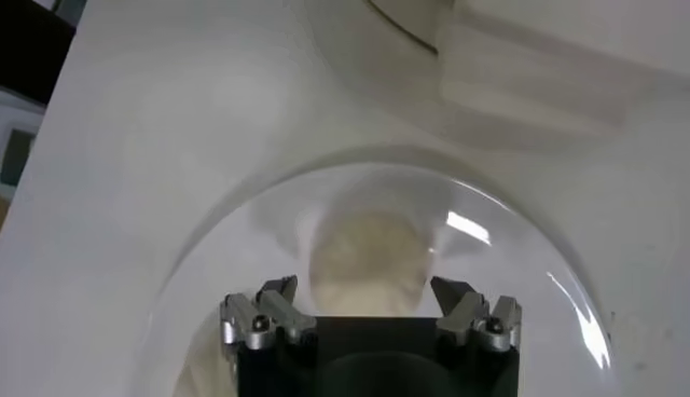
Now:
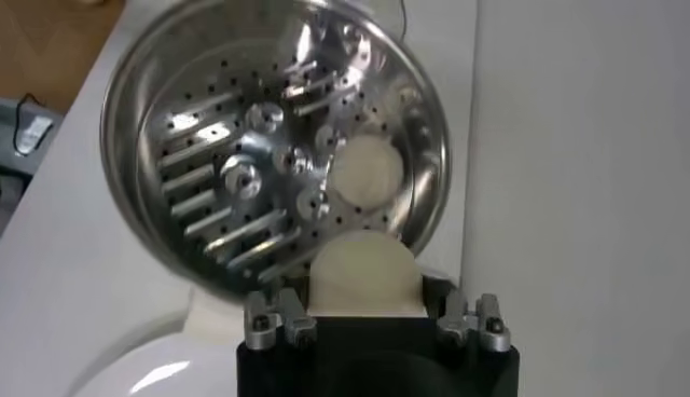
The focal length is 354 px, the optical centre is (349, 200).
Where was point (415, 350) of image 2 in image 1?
on the gripper
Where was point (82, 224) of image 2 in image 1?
[180, 16]
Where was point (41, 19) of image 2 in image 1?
out of view
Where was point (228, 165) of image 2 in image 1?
out of view
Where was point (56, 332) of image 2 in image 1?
[161, 168]
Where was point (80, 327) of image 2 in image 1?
[191, 163]
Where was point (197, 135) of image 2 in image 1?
out of view
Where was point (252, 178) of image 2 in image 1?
out of view
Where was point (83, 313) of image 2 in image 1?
[193, 143]
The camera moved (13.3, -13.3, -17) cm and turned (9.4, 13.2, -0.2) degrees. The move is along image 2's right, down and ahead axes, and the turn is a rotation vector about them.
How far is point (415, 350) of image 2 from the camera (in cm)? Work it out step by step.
Same point in image 1: it moves with the camera, so can't triangulate
Depth ≈ 14.5 cm
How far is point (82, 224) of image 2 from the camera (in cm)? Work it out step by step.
Same point in image 1: (180, 16)
Lens distortion: small
Corrected for the turn = (180, 16) rotated by (-9.4, -13.2, 0.2) degrees = (84, 63)
Disparity in y = 63 - 224 = -161 px
Pixels from centre = 63 - 200 = -137 px
Depth = (focal length · move down - pixels from centre · move ahead) / disparity = (354 · (-13.3) - (-137) · (-17)) / (-161) = (-4708.2 - 2329) / (-161) = -7037.2 / (-161) = 43.7 cm
